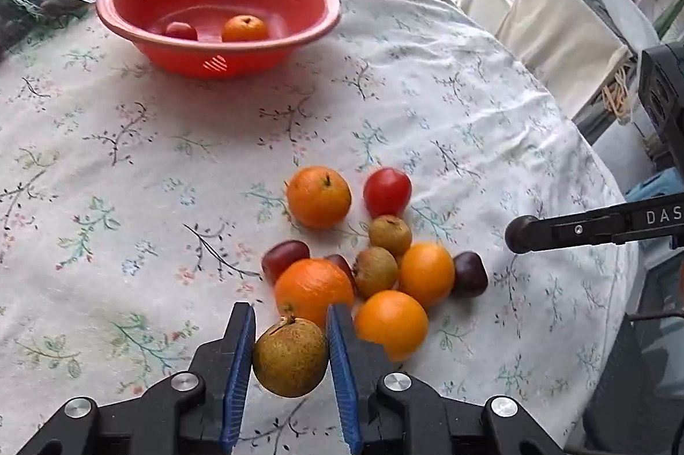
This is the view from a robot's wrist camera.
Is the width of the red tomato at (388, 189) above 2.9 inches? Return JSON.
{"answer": false}
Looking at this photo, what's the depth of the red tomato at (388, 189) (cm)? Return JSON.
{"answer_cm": 21}
